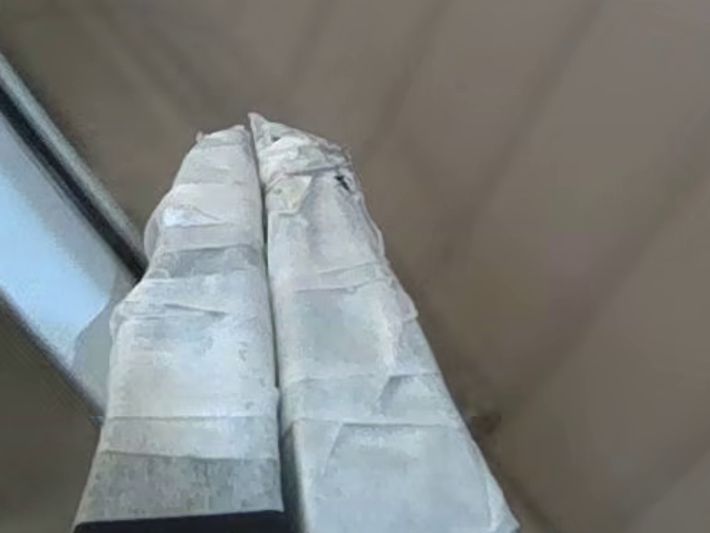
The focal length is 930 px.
Tell me the distance between the camera and the surface at (592, 327). In inches, please. -> About 17.9 inches
Ranking the surface at (599, 321) and the surface at (232, 90) by distance from the camera, which comes out farther? -> The surface at (232, 90)
closer to camera: the surface at (159, 105) or the surface at (627, 478)? -> The surface at (627, 478)
How far is the surface at (599, 345) from where the picture was taken (inches)? -> About 17.9 inches
What depth would a depth sensor at the camera report for the surface at (483, 265) (inches)? -> About 19.5 inches
How far do you reckon the surface at (592, 327) is from the surface at (599, 345) (inches)? -> About 0.3 inches
Distance from the surface at (159, 105) to the surface at (627, 478) (inches)? -> About 15.1 inches
